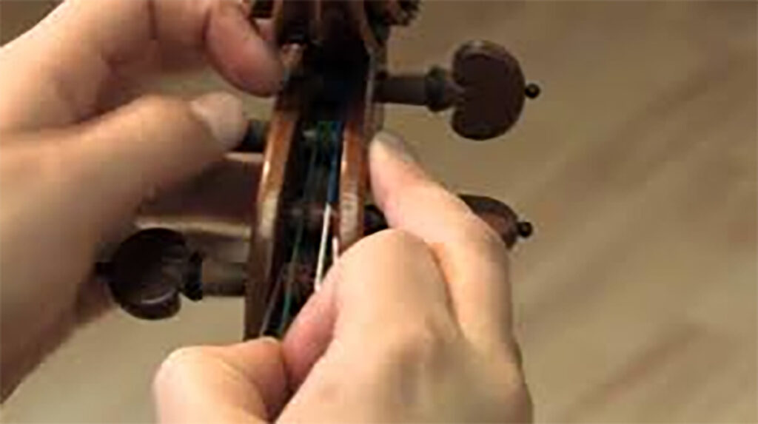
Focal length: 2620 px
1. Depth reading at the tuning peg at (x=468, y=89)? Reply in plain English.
Close to 68.9 cm.
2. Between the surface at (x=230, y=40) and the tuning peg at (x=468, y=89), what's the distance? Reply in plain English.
roughly 6.4 cm
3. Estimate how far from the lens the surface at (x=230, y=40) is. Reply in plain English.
The depth is 68.1 cm.
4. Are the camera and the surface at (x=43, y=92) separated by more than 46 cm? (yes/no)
Yes.
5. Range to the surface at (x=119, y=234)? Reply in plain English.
Estimated at 66.8 cm.
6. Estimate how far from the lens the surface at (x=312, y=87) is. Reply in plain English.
The camera is 68.1 cm from the surface at (x=312, y=87).
